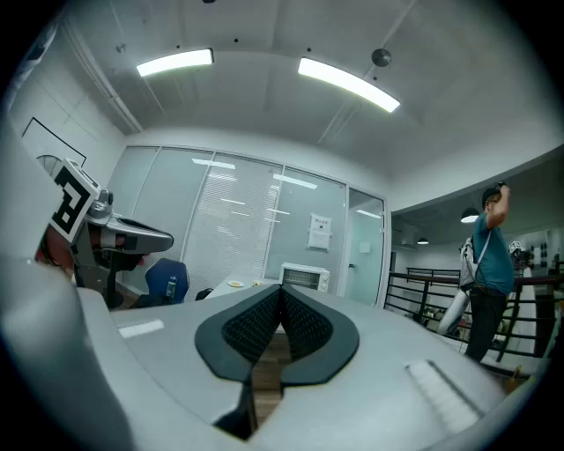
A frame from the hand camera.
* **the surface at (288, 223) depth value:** 1.76 m
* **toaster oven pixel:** (304, 278)
